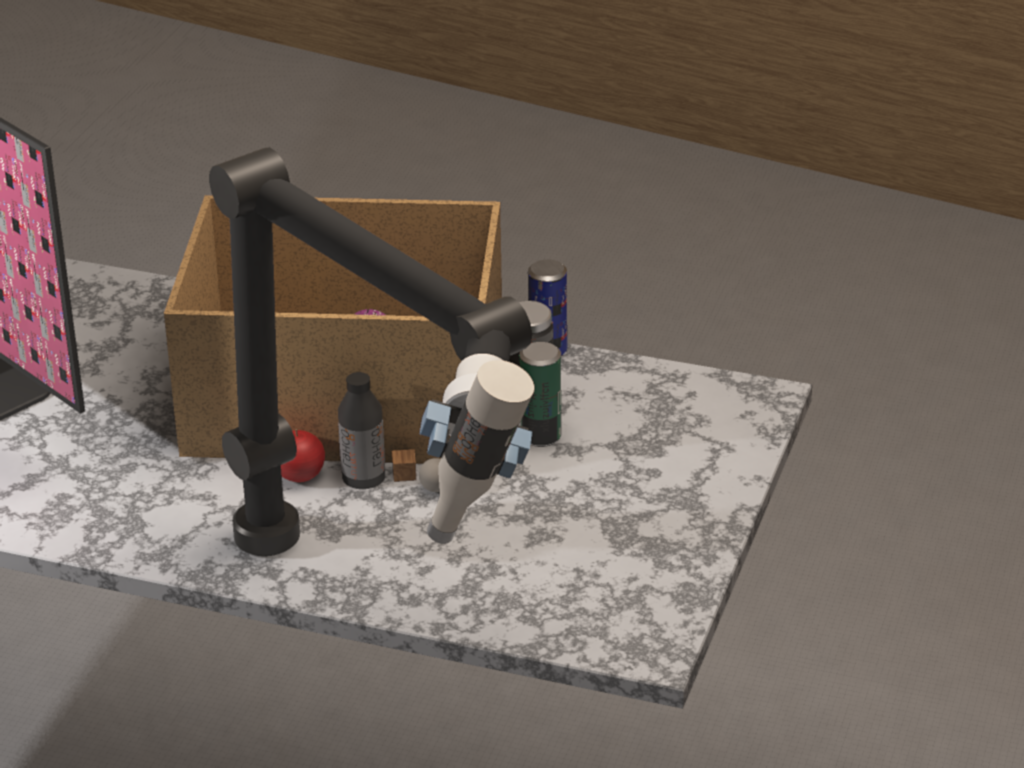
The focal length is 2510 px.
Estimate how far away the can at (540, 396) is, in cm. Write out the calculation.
Actual size ~ 14.0 cm
Edges: (540, 342), (540, 446)
Size in pixels = 446 - 342 = 104 px
Depth = focal length * actual size / size in pixels = 2510 * 14.0 / 104 = 337.9 cm
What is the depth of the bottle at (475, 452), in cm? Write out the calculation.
Actual size ~ 5.8 cm
Edges: (448, 441), (500, 463)
Size in pixels = sqrt((500 - 448)**2 + (463 - 441)**2) = 56 px
Depth = focal length * actual size / size in pixels = 2510 * 5.8 / 56 = 260.0 cm
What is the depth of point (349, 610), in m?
2.99
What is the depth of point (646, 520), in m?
3.13
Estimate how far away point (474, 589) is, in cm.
302.3
